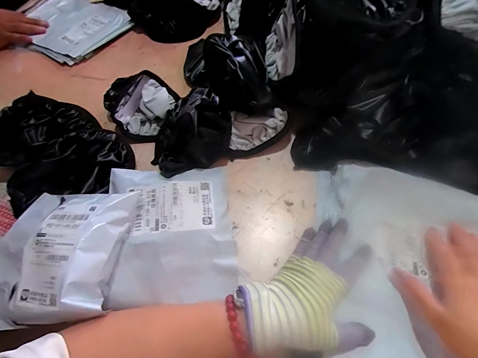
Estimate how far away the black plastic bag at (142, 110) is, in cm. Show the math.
Endpoints: (111, 84), (160, 129)
True size ≈ 12.9 cm
Apparent size = √((160 - 111)² + (129 - 84)²) = 67 px
Focal length ≈ 260 px
Distance = focal length × true size / apparent size = 260 × 12.9 / 67 = 50.1 cm
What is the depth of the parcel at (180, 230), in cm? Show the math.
Endpoints: (187, 171), (186, 303)
True size ≈ 19.2 cm
Apparent size = √((187 - 186)² + (303 - 171)²) = 132 px
Distance = focal length × true size / apparent size = 260 × 19.2 / 132 = 37.8 cm
